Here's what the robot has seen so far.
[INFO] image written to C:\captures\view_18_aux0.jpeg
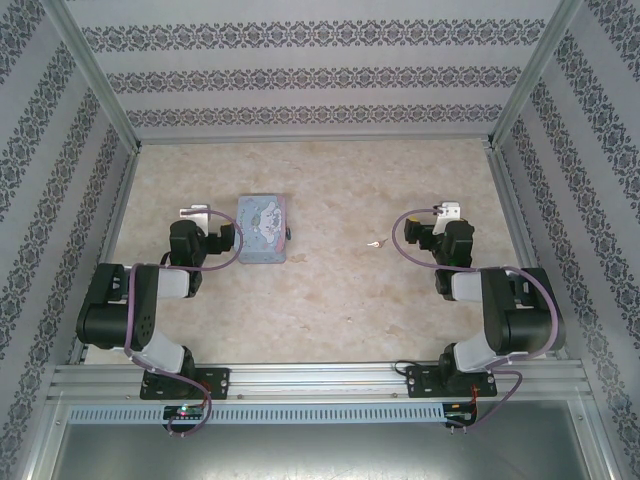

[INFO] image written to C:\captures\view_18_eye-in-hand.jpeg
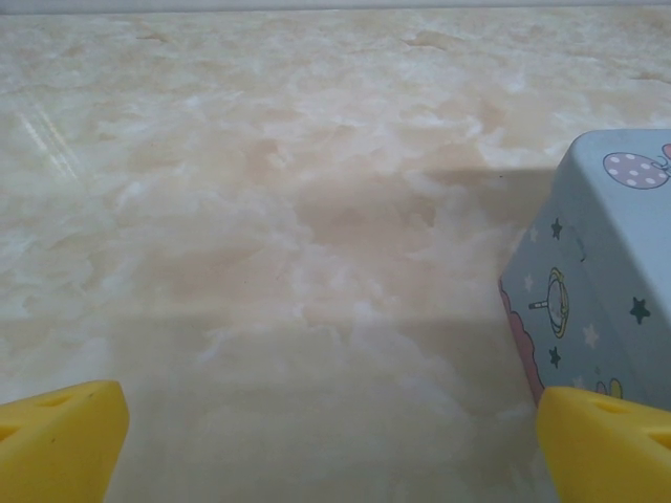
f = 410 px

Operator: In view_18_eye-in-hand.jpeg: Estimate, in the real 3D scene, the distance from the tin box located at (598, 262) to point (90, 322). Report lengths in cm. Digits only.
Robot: 18.8
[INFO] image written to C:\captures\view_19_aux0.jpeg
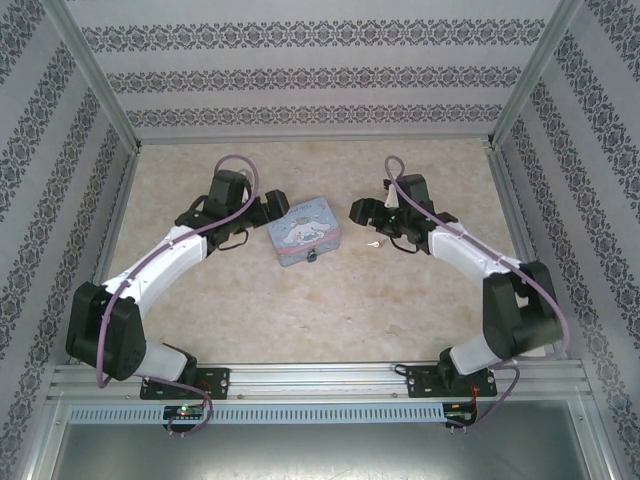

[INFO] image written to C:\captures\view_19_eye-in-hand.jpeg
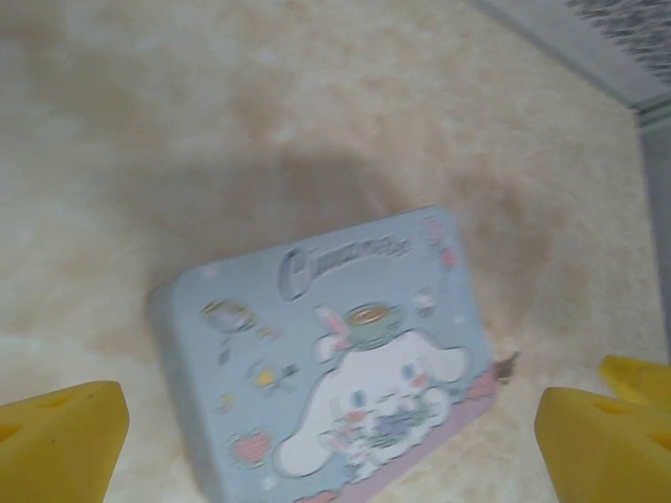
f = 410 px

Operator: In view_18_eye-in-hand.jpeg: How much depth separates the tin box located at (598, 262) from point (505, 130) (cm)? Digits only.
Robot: 13.6
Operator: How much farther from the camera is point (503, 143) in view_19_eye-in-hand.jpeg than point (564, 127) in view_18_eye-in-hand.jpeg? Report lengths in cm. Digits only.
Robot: 18.1
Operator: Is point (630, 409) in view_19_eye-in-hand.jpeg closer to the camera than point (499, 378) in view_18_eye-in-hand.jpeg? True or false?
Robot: True
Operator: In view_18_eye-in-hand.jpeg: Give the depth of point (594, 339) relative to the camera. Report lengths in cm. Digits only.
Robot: 11.7
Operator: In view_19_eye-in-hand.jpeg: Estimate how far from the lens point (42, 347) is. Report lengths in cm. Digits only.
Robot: 19.8
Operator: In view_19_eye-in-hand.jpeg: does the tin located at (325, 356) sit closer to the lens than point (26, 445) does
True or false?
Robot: False
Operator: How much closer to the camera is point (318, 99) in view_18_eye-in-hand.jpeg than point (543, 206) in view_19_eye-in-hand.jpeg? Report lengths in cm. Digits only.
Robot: 18.5
